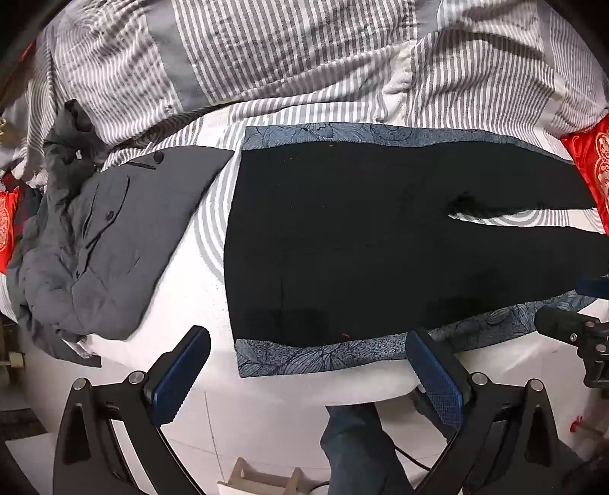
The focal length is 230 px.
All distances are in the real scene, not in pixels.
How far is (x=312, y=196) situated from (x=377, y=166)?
0.343 ft

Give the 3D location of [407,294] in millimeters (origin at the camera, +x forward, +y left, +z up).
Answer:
(252, -118, -41)

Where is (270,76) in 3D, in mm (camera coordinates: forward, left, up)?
(298, 58, 300)

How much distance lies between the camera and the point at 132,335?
334mm

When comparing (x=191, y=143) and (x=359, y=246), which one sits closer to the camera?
(x=359, y=246)

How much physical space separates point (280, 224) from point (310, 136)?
0.15m

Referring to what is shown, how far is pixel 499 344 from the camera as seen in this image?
224mm

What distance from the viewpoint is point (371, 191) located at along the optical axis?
0.30 meters

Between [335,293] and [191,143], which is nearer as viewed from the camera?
[335,293]

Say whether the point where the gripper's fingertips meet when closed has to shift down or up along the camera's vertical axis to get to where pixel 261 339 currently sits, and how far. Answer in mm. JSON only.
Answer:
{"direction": "down", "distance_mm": 63}

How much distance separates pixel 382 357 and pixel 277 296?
0.477ft

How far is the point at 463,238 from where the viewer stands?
0.25 meters

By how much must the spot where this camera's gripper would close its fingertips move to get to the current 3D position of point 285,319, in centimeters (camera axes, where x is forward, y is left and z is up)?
(14.2, 2.4, -3.7)

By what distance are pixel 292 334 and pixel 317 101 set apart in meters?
0.38

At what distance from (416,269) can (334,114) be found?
294 millimetres

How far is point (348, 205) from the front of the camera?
29.7 cm

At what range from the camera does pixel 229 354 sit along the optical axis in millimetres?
301

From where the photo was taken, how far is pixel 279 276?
28.4 cm

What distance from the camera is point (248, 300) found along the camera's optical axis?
28.4cm

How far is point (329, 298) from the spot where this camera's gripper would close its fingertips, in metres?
0.14

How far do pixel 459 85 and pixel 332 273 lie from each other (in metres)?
0.41

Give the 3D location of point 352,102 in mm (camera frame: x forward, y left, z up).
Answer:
(344, -83, 276)

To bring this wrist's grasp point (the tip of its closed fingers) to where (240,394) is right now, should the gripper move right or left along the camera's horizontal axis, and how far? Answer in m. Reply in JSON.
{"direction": "left", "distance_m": 0.093}

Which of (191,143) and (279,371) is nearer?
(279,371)

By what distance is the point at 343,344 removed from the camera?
0.26m
